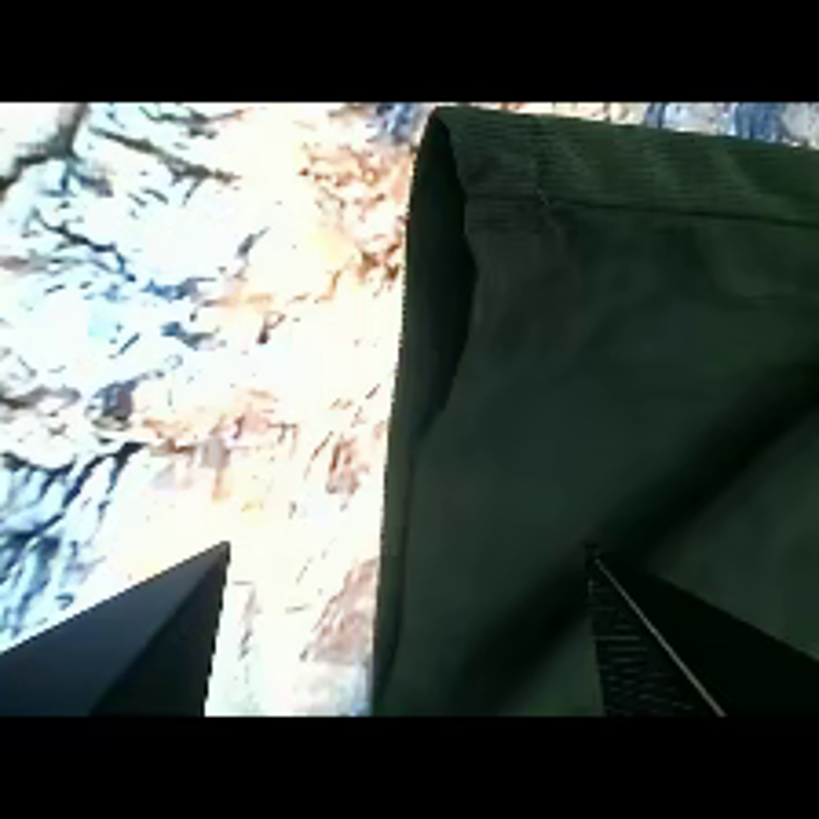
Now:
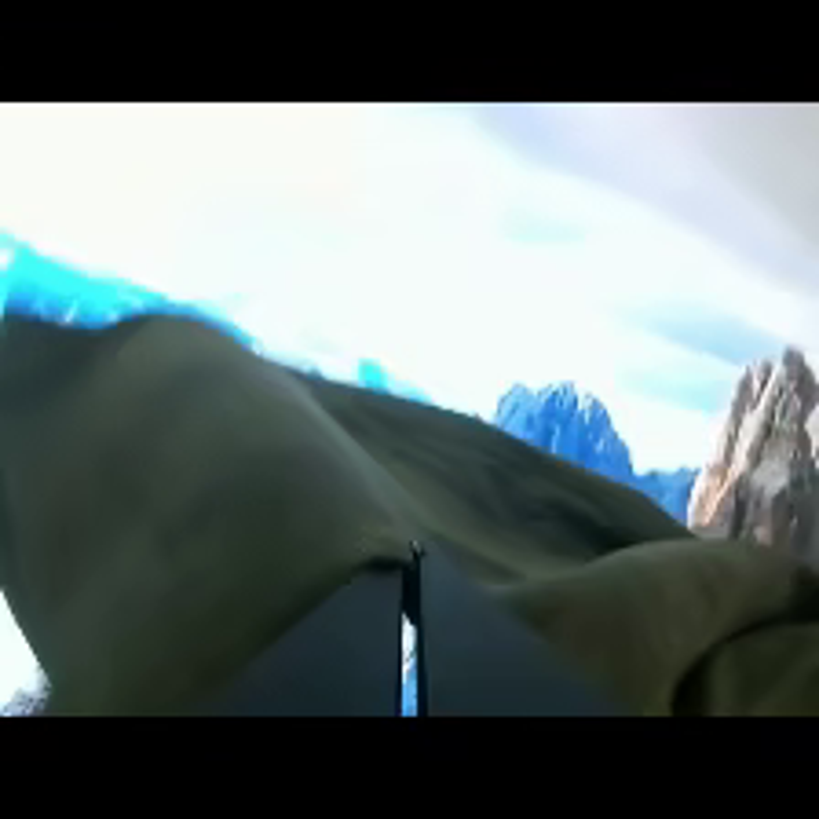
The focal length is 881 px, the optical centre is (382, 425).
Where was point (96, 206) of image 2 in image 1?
out of view
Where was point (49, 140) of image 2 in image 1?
out of view
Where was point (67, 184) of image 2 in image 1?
out of view
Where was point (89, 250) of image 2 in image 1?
out of view
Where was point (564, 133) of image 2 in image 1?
out of view
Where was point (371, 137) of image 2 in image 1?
out of view
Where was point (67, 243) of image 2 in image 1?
out of view
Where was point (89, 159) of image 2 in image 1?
out of view
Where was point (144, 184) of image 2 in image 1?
out of view
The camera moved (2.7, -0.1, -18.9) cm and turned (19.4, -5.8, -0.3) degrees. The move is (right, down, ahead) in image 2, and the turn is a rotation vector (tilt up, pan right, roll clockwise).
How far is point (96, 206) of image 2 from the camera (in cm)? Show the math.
Match in image 1: out of view, so can't triangulate
Depth ≈ 44.1 cm
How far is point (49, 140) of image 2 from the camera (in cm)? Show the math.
Match in image 1: out of view, so can't triangulate
Depth ≈ 44.5 cm
